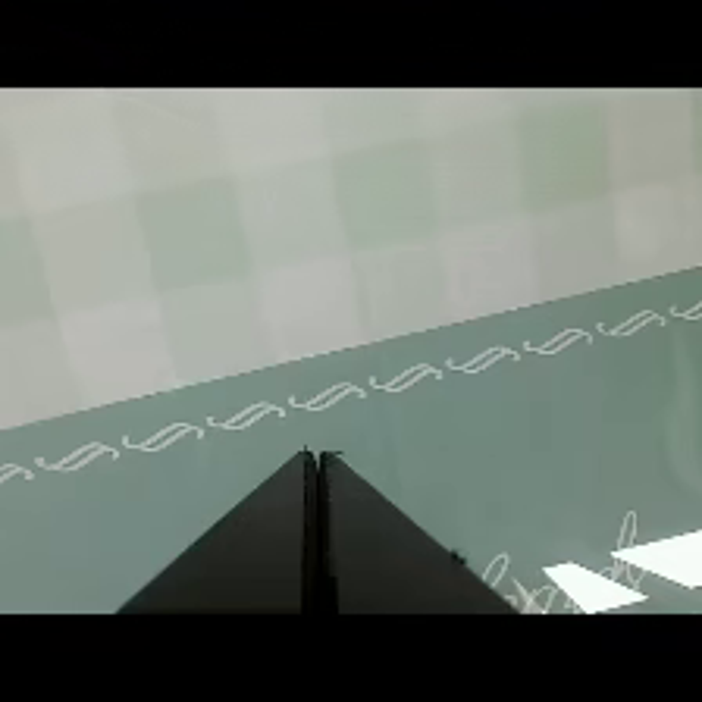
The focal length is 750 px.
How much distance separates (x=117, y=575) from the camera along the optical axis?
0.316 m

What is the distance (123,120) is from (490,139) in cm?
14.6

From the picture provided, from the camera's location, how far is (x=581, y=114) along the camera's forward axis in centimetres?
31.5

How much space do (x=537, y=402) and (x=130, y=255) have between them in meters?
0.186

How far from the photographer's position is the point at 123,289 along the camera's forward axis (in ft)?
0.971

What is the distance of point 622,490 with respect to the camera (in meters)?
0.352

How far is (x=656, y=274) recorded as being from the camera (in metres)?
0.335

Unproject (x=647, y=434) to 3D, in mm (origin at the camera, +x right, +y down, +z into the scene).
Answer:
(149, 33, 349)

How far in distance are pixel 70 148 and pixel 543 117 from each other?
7.48 inches

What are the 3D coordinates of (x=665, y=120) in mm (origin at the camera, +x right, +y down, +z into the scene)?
(145, -104, 322)

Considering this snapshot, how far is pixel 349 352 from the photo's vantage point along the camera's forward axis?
0.317m

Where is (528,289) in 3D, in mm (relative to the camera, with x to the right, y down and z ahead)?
(87, -32, 326)

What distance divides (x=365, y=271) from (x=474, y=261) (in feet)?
0.156

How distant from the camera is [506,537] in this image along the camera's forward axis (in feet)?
1.134

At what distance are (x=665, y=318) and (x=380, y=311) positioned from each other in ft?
0.436

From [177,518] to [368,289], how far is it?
0.411 ft

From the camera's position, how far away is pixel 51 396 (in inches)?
11.76

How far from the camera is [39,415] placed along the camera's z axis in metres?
0.299
